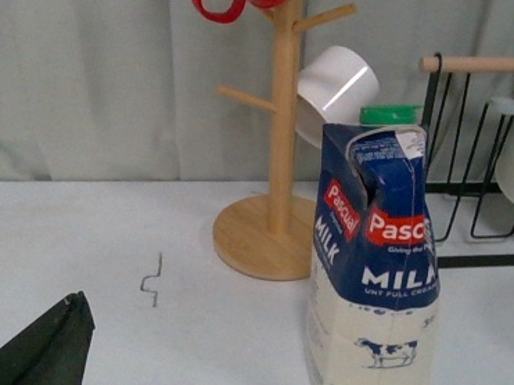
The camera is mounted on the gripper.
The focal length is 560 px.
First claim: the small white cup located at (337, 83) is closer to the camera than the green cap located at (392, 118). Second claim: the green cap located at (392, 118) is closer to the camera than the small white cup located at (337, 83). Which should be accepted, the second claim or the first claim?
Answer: the second claim
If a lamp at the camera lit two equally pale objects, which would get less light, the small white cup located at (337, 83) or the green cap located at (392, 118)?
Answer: the small white cup
